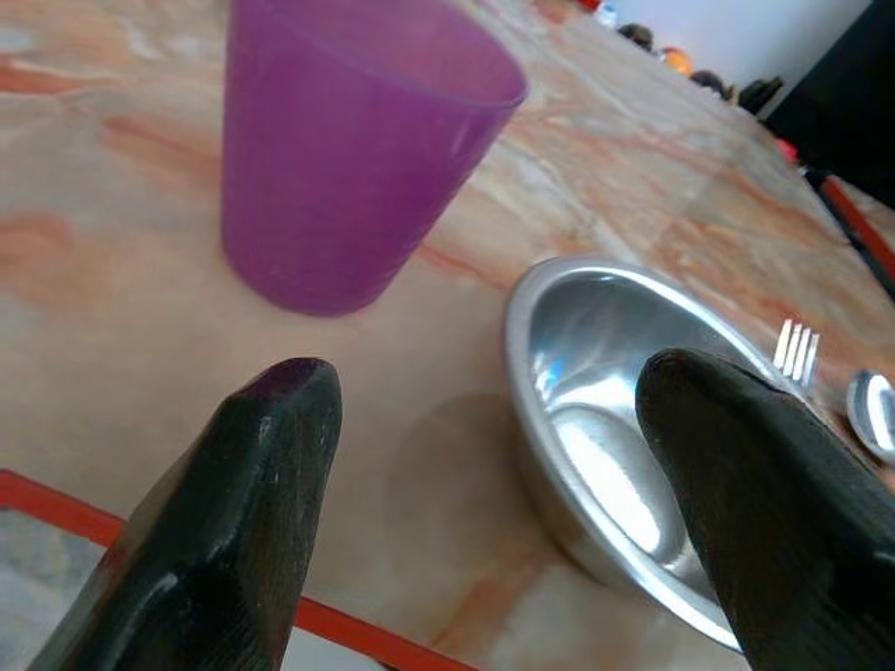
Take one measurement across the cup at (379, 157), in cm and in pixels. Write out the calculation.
True span ~ 6.3 cm
Opposite edges: (223, 157), (483, 157)
Span in the image = 483 - 223 = 260 px
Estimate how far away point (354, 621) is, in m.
0.12
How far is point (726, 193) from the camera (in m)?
0.48
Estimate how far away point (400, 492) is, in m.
0.14
